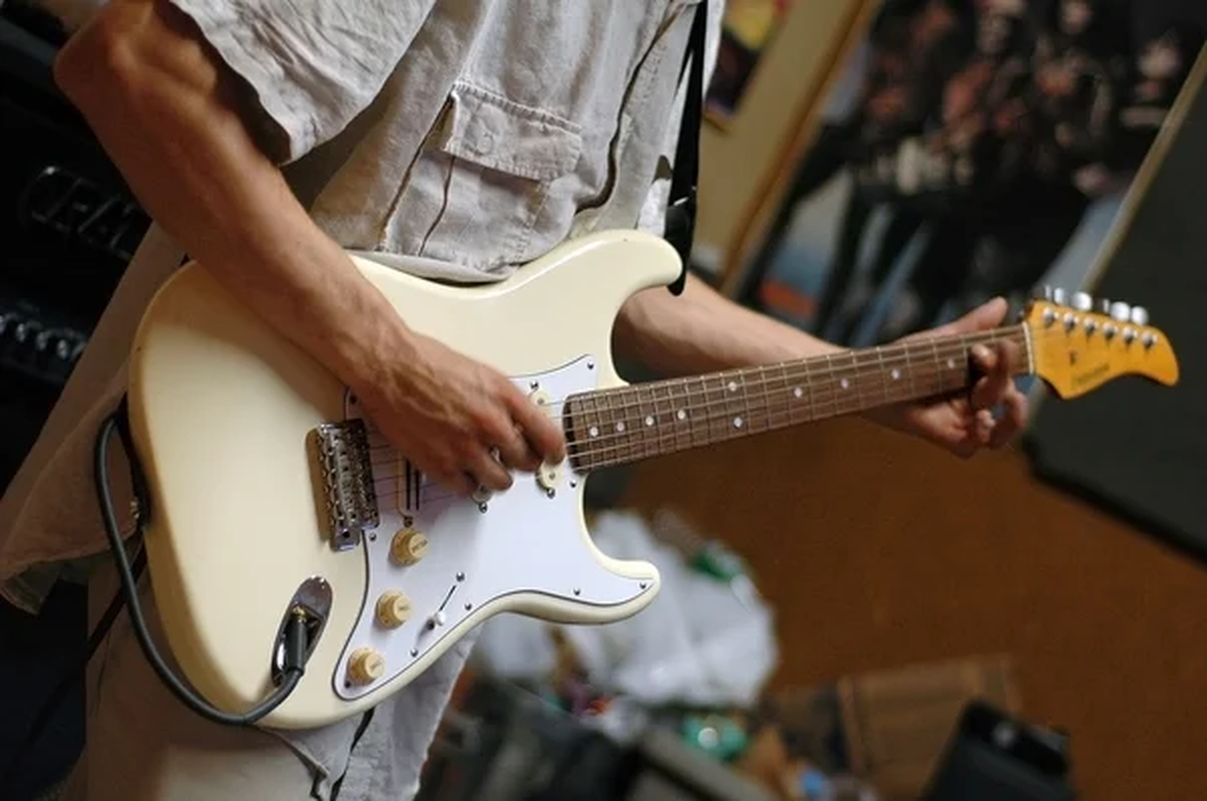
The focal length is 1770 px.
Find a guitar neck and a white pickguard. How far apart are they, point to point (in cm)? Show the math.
Guitar neck: pixel (767, 397), depth ≈ 146.9 cm
White pickguard: pixel (477, 550), depth ≈ 128.3 cm
Gap across the image ≈ 25.3 cm
Depth gap = 146.9 − 128.3 = 18.6 cm
Total distance = √(gap across the image² + depth gap²) = √(25.3² + 18.6²) = 31.4 cm
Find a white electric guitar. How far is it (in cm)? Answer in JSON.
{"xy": [427, 546], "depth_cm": 125.6}
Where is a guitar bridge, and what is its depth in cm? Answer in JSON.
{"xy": [345, 482], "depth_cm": 120.5}
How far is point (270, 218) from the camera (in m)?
1.138
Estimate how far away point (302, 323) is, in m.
1.165
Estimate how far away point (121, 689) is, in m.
1.240
